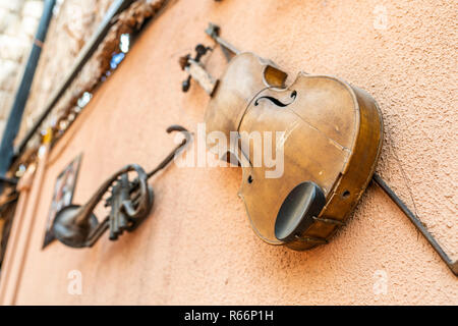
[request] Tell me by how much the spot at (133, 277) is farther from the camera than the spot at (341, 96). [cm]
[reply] 42.9
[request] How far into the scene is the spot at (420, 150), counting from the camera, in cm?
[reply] 90.2
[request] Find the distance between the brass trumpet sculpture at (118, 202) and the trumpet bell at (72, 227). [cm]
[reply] 20.6
